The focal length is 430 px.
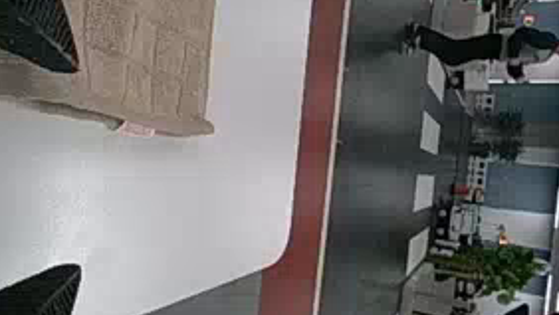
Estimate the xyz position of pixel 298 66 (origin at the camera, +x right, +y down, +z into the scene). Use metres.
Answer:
(0.020, -0.102, 0.488)

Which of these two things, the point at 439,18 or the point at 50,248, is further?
the point at 439,18

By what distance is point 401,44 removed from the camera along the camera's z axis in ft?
15.563

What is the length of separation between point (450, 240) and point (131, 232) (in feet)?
30.800

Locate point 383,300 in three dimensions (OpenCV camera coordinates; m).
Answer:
(1.210, 1.676, 5.114)

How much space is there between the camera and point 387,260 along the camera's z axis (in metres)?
5.085

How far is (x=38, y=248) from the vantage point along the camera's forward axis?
0.733ft

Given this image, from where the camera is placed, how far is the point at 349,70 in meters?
3.303

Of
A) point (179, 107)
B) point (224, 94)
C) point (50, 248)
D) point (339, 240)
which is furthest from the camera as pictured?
point (339, 240)

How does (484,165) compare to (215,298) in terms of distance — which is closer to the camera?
(215,298)

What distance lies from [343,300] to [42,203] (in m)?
3.749

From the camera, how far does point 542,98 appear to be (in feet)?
44.431

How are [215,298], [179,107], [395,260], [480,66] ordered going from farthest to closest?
[480,66]
[395,260]
[215,298]
[179,107]

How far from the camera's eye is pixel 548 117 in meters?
13.471

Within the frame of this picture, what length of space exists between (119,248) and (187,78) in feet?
0.409

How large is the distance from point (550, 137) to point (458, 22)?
344.69 inches

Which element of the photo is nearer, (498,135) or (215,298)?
(215,298)

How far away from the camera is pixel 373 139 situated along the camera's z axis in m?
4.072

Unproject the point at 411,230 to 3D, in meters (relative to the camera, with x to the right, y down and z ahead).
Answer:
(1.891, 1.065, 6.368)

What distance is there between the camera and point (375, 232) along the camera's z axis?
14.617 ft

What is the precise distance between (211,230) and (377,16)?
149.32 inches

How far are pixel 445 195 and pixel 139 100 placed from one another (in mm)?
10191

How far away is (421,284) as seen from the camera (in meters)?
7.317
